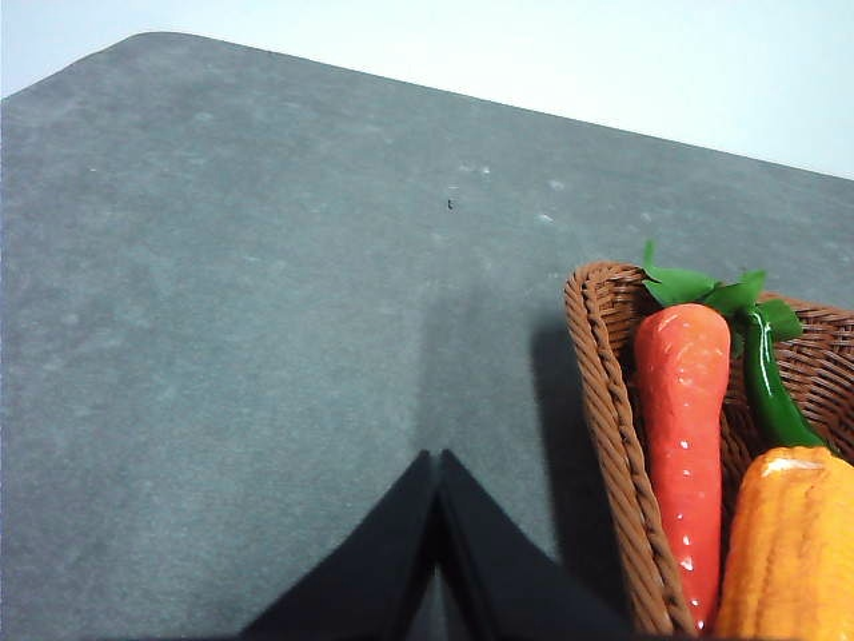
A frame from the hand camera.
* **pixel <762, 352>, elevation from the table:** 0.056 m
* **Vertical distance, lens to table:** 0.211 m
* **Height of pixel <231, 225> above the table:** 0.000 m
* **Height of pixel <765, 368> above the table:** 0.051 m
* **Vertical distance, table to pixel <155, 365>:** 0.000 m
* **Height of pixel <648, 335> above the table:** 0.059 m
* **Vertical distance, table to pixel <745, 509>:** 0.042 m
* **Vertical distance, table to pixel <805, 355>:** 0.042 m
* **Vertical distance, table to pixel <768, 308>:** 0.069 m
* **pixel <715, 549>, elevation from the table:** 0.035 m
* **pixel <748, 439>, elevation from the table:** 0.018 m
